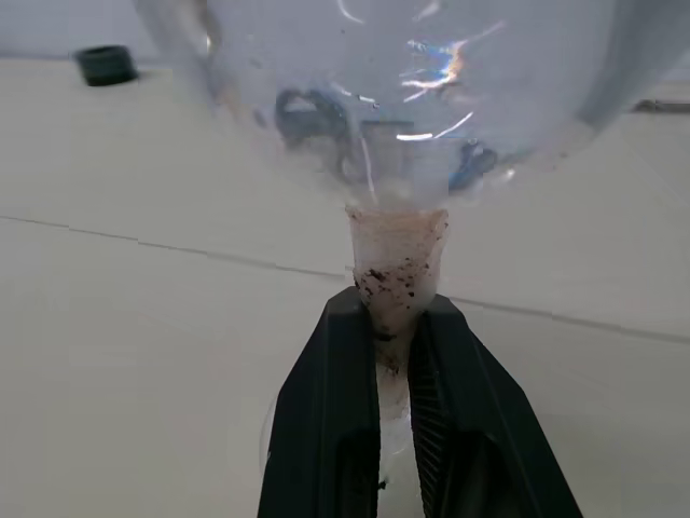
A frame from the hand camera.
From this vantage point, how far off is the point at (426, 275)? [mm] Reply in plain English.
I'd say 75 millimetres.
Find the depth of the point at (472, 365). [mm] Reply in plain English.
The camera is 69 millimetres from the point at (472, 365).
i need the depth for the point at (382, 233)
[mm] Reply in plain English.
It's about 71 millimetres away.
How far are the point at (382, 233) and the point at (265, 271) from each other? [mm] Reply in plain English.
Approximately 161 millimetres.
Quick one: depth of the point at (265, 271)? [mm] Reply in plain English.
225 millimetres or so.
